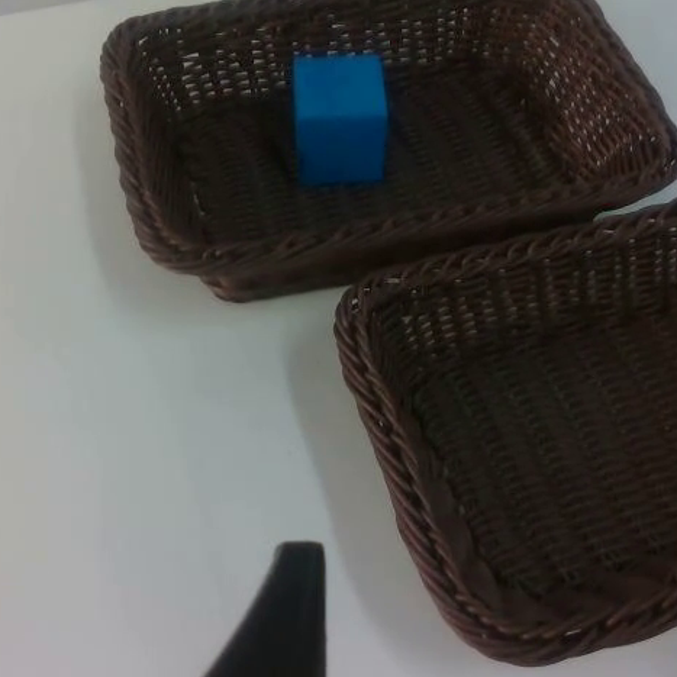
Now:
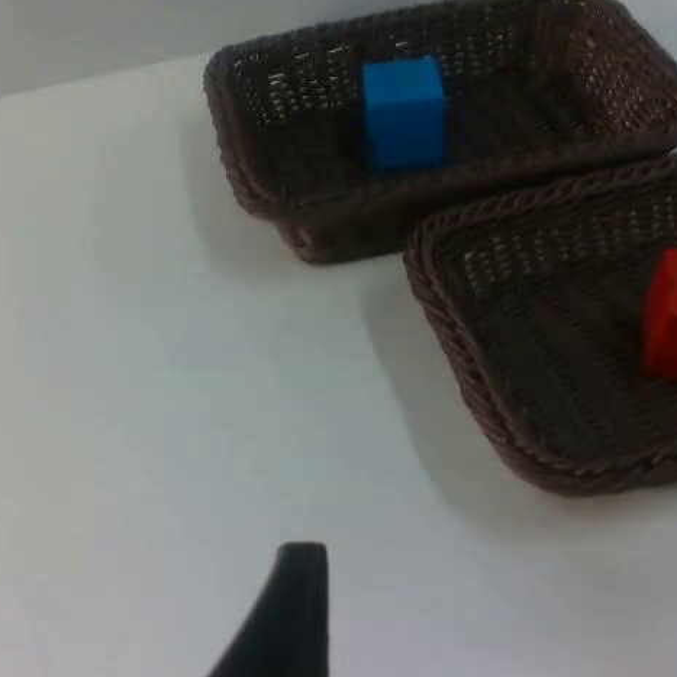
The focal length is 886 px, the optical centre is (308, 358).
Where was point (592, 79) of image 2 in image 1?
[552, 83]
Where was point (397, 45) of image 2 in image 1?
[335, 27]
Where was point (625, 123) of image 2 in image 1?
[587, 147]
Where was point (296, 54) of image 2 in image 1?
[215, 31]
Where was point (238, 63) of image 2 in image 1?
[144, 39]
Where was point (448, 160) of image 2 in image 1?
[387, 175]
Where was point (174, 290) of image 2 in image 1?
[63, 326]
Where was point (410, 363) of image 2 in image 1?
[337, 437]
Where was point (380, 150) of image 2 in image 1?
[311, 165]
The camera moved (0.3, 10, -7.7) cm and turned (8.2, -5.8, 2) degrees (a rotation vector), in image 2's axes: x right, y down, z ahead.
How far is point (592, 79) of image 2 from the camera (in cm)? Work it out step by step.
Same point in image 1: (552, 83)
Lens distortion: small
With the camera's turn undone = (552, 83) rotated by (-8.2, 5.8, -2) degrees = (634, 201)
Shift in y = 201 - 79 = 122 px
Pixels from centre = 201 - 358 = -157 px
Depth = (focal length × move down - pixels from centre × move ahead) / shift = (886 × 10 - (-157) × (-7.7)) / 122 = (8860 - 1208.9) / 122 = 7651.1 / 122 = 62.7 cm
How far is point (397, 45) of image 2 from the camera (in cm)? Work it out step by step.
Same point in image 1: (335, 27)
Lens distortion: small
With the camera's turn undone = (335, 27) rotated by (-8.2, 5.8, -2) degrees = (413, 161)
Shift in y = 161 - 45 = 116 px
Pixels from centre = 161 - 358 = -197 px
Depth = (focal length × move down - pixels from centre × move ahead) / shift = (886 × 10 - (-197) × (-7.7)) / 116 = (8860 - 1516.9) / 116 = 7343.1 / 116 = 63.3 cm
